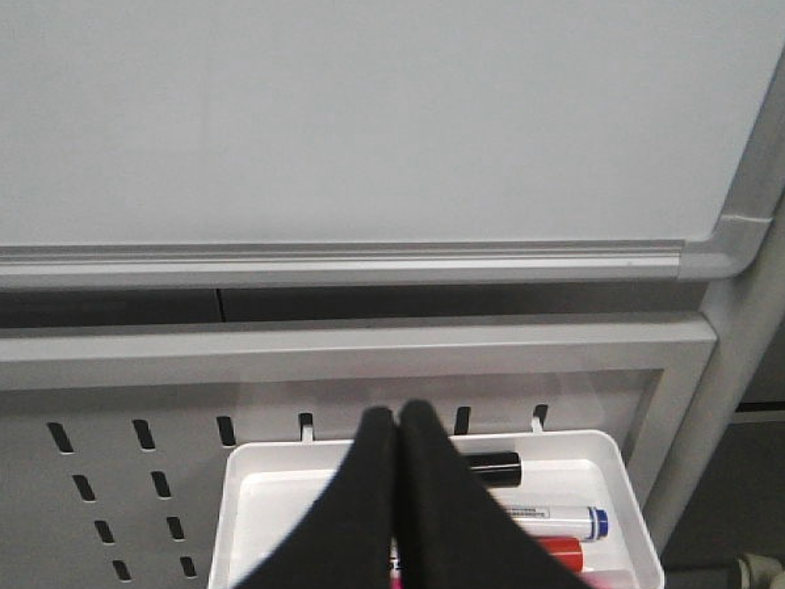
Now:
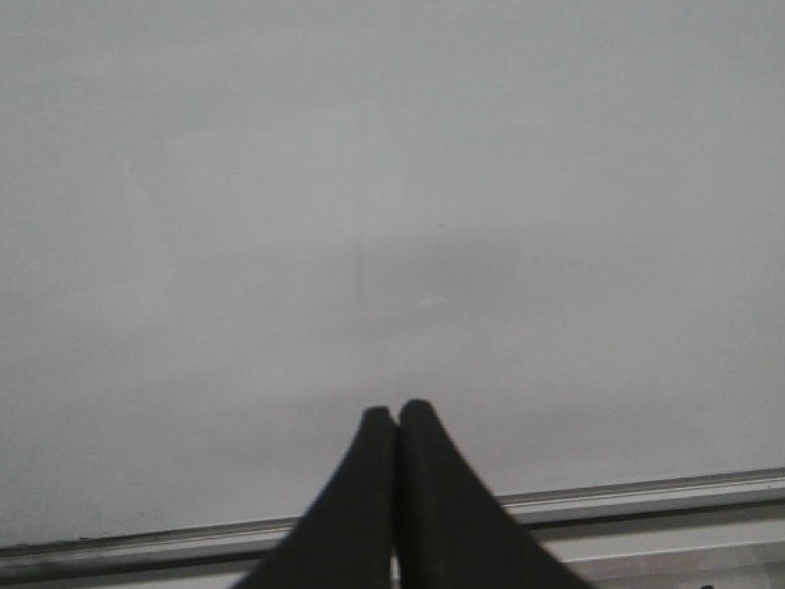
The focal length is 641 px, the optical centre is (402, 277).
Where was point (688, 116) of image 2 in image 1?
out of view
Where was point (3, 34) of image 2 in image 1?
out of view
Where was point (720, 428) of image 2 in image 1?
[584, 183]
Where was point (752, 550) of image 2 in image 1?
[591, 353]
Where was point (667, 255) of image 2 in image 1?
out of view
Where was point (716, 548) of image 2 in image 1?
[555, 346]
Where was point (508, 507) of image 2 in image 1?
[334, 259]
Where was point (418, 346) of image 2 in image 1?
out of view
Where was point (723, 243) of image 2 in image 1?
out of view
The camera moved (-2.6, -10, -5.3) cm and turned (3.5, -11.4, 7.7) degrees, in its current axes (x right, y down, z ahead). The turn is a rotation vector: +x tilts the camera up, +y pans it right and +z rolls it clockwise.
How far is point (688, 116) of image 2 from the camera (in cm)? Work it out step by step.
In image 1: out of view, so can't triangulate
Depth: about 20.9 cm
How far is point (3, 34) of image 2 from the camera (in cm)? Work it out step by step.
In image 1: out of view, so can't triangulate
Depth: about 19.5 cm
